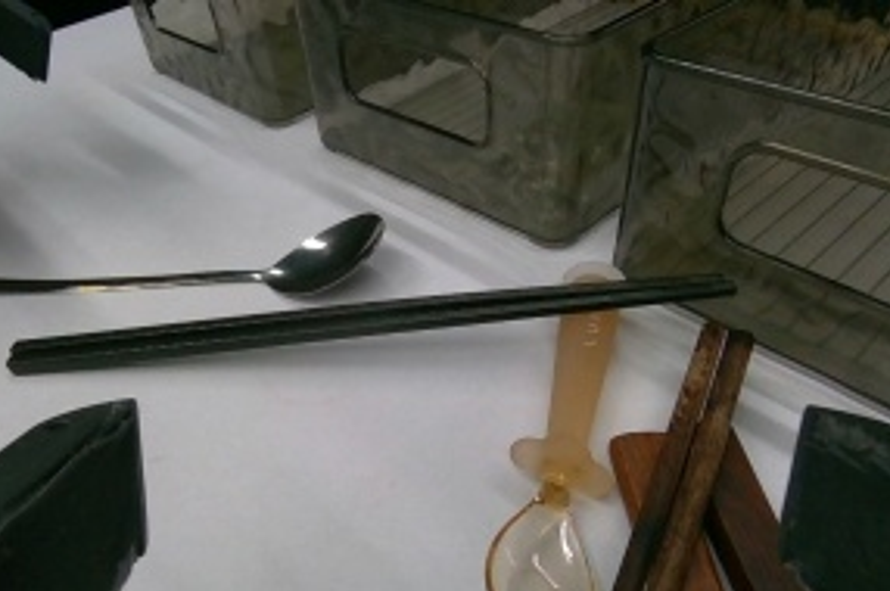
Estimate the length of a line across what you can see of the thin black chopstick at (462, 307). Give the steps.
Actual span ≈ 23.6 cm
Endpoints: (9, 360), (724, 278)
Apparent span = √((724 - 9)² + (360 - 278)²) = 720 px
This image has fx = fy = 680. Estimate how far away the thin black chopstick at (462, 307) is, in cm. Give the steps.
Distance from the camera = focal length × actual span / apparent span = 680 × 23.6 / 720 = 22.3 cm
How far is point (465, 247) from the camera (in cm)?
26.1
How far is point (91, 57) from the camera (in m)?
0.475
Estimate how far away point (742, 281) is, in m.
0.197
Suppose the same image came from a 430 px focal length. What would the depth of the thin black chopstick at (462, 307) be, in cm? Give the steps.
Distance from the camera = focal length × actual span / apparent span = 430 × 23.6 / 720 = 14.1 cm
